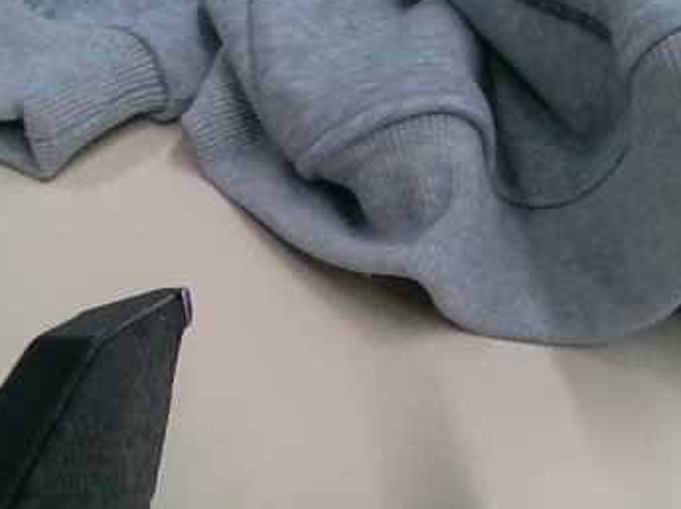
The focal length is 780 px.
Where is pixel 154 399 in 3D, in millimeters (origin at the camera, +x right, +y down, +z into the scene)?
(-22, 17, 93)

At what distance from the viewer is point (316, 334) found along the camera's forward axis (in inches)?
7.31

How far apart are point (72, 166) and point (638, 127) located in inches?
6.04

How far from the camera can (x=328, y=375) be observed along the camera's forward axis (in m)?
0.18

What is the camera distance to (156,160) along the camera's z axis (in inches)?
9.07

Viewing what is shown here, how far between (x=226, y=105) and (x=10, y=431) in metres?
0.17

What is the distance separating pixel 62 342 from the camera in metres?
0.08

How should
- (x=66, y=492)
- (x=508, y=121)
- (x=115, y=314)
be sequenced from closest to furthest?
(x=66, y=492) → (x=115, y=314) → (x=508, y=121)

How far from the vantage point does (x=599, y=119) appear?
201 millimetres

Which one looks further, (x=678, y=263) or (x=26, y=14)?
(x=26, y=14)

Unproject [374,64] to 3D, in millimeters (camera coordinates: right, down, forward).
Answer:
(9, -51, 207)

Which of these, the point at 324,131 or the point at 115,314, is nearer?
the point at 115,314

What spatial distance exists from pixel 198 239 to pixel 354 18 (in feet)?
0.27

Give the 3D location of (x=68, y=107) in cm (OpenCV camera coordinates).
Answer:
(-7.4, -4.0, 21.3)

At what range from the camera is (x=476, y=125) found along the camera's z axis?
0.20 m

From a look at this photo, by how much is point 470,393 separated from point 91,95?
13.0 cm

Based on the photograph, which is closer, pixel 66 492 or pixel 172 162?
pixel 66 492

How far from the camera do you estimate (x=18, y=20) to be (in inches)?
9.23

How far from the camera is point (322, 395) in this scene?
174 millimetres

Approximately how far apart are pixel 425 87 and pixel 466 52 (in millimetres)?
34

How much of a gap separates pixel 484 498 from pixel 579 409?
1.36 inches

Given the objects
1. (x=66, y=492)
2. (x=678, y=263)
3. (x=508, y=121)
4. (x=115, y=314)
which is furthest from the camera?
(x=508, y=121)

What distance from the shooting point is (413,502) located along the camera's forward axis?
159 millimetres
